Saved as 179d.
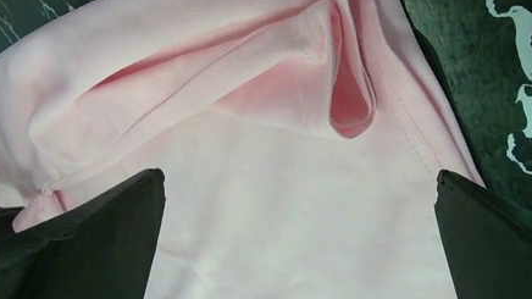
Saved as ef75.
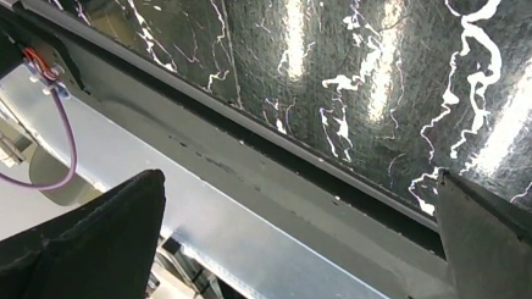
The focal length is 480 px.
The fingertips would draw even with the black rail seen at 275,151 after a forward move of five inches.
